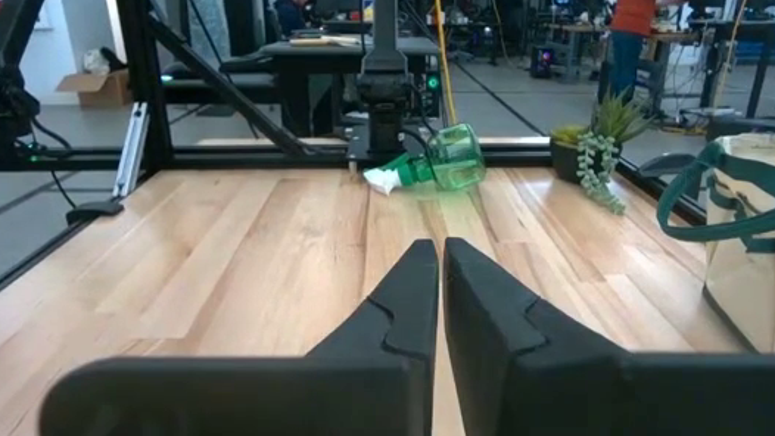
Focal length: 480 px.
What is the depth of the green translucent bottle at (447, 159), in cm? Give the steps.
Real size: about 12.0 cm
Edge pixels: (399, 174), (480, 150)
Size in the image = sqrt((480 - 399)^2 + (174 - 150)^2) = 84 px
Distance = focal length * real size / size in the image = 480 * 12.0 / 84 = 68.6 cm
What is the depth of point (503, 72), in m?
5.888
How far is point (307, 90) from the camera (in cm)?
123.8
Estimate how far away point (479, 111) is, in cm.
461.1
